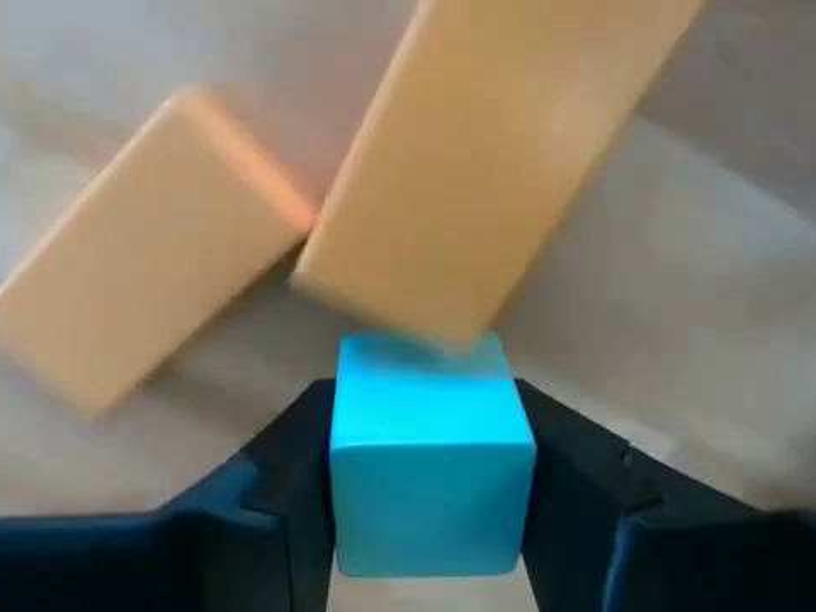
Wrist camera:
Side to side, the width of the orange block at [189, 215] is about 0.031 m.
